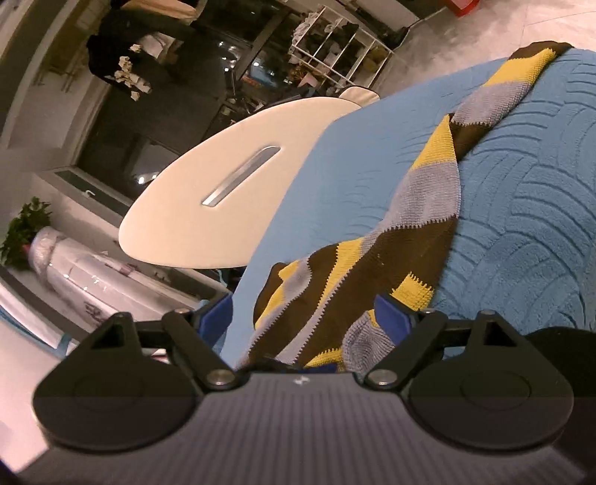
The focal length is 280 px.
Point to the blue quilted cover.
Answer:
(522, 208)

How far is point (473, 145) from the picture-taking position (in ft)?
0.81

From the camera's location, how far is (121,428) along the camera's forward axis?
0.04 meters

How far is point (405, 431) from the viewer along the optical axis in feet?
0.13

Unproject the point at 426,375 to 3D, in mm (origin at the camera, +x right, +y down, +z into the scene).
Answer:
(28, 32, 53)

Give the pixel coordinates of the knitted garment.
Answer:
(417,208)

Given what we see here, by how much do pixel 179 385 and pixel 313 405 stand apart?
0.095ft

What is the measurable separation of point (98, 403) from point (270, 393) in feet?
0.13

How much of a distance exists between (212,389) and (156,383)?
0.01m

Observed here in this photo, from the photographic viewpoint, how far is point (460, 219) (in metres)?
0.22

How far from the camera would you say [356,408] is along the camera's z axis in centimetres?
4.6

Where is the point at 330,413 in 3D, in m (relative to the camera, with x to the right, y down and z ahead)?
(0.005, 0.034, 0.045)

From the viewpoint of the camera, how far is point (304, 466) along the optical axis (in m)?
0.04

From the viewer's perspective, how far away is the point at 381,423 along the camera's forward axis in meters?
0.04

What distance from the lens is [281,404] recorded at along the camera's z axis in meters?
0.05

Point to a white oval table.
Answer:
(231,194)

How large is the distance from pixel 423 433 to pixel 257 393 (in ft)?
0.11
